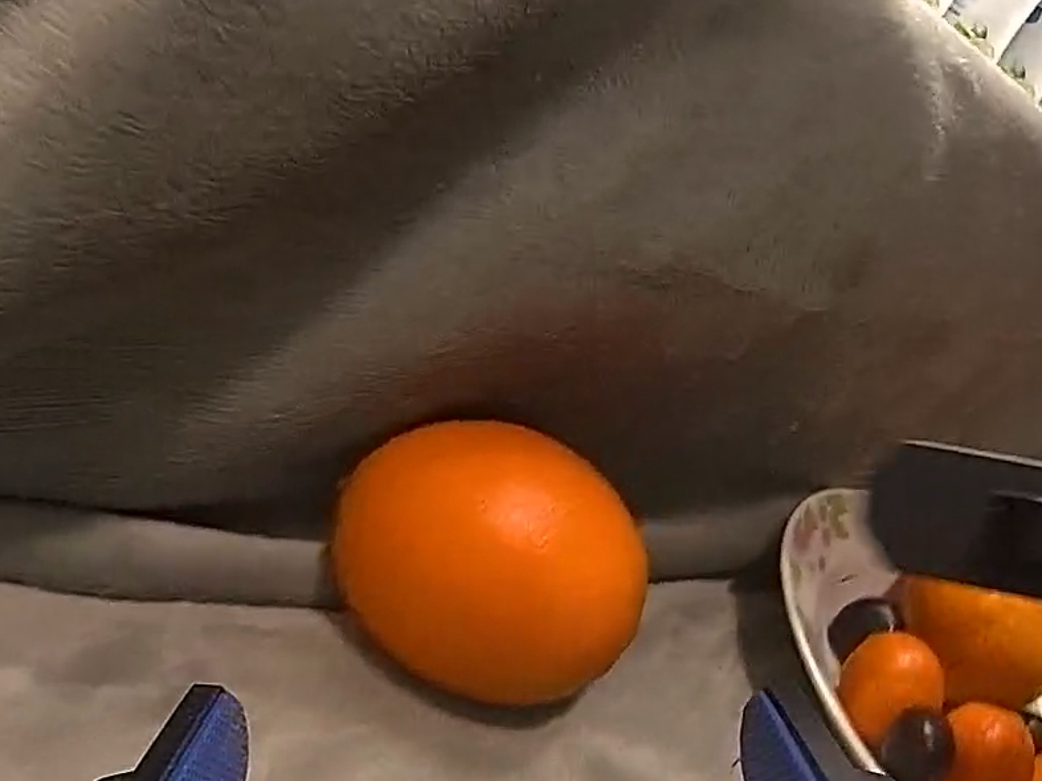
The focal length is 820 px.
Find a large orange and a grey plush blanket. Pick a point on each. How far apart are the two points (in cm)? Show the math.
Large orange: pixel (487, 559), depth ≈ 16.9 cm
Grey plush blanket: pixel (53, 69), depth ≈ 9.3 cm
Offset in the image plane ≈ 9.7 cm
Depth offset = 16.9 − 9.3 = 7.6 cm
Straight-line distance = √(offset in the image plane² + depth offset²) = √(9.7² + 7.6²) = 12.3 cm
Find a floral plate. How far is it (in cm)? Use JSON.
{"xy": [833, 564], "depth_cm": 27.8}
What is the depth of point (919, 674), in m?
0.220
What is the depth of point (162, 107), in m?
0.103
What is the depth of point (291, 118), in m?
0.116
